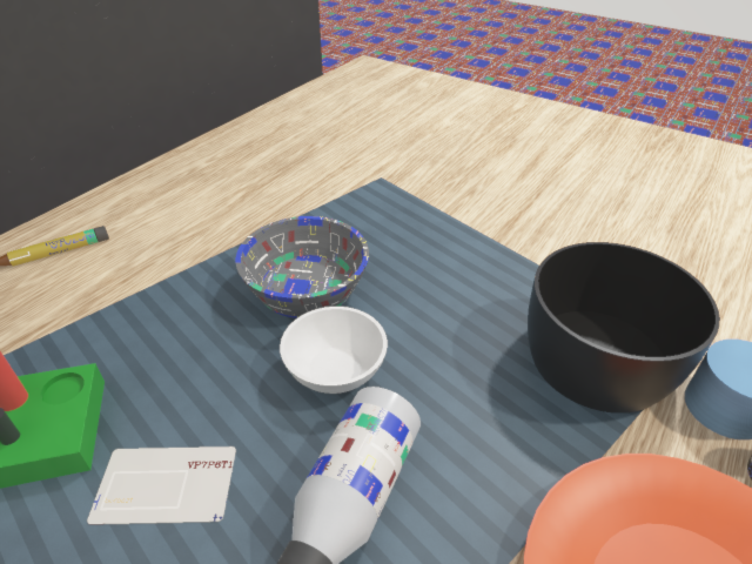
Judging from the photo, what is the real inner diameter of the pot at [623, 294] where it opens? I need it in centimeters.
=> 12.4
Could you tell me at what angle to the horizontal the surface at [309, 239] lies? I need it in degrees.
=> 67
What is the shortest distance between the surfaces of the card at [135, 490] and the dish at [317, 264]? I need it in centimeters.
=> 12.4
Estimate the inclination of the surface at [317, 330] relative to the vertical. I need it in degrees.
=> 31
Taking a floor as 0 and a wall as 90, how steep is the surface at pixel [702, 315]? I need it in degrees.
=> 89
